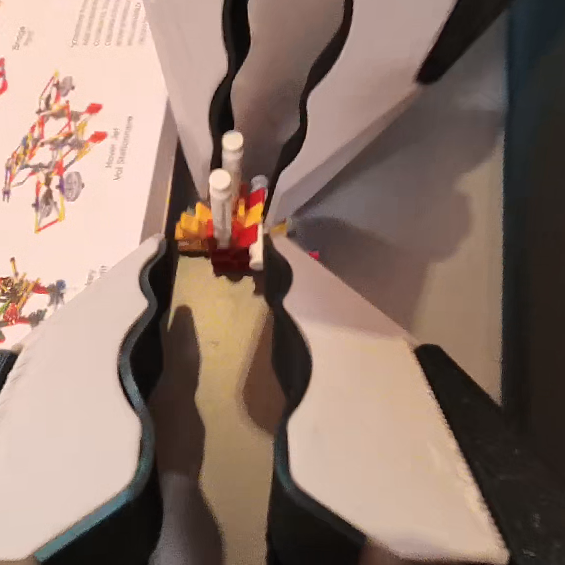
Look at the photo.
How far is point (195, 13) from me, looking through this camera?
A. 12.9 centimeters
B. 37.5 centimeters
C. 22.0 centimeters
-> A.
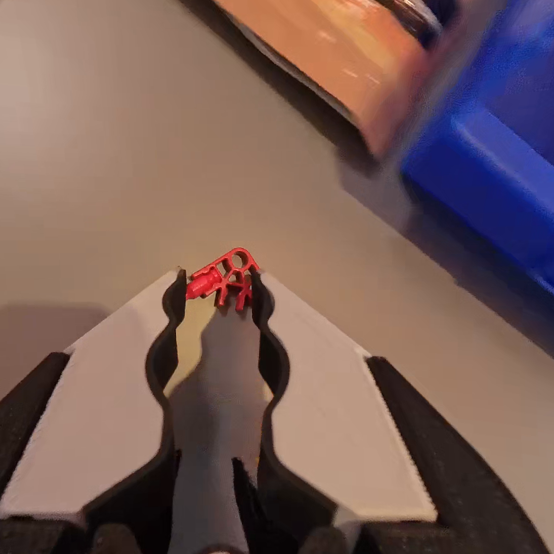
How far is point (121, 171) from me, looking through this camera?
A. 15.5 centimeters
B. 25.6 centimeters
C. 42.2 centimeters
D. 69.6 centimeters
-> A.
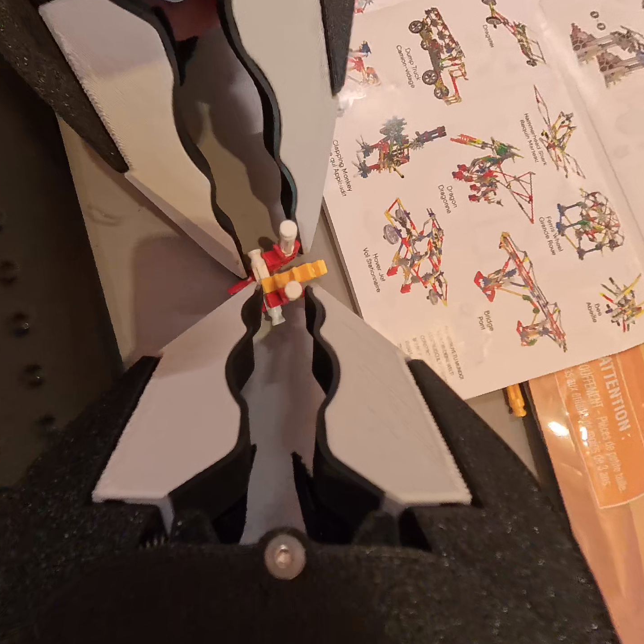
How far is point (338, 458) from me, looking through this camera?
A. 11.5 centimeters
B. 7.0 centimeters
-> B.
